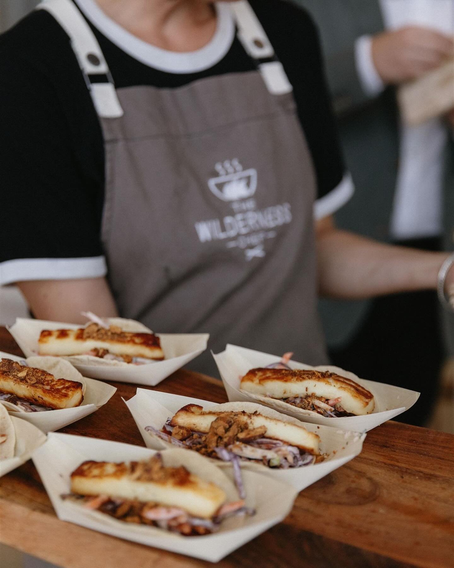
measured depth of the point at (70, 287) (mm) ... 907
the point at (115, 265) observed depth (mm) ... 938
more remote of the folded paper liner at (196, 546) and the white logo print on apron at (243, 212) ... white logo print on apron
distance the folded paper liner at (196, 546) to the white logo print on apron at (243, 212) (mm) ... 447
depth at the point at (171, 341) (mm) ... 826
